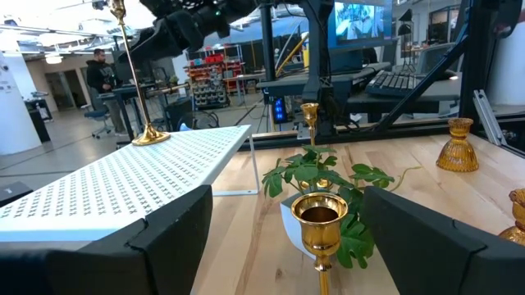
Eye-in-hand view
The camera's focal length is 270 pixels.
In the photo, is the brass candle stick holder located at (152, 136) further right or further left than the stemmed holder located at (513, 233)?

Left.

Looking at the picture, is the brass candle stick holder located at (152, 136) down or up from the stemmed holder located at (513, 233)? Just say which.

Up.

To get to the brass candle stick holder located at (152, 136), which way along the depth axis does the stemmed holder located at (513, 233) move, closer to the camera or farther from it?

Farther.

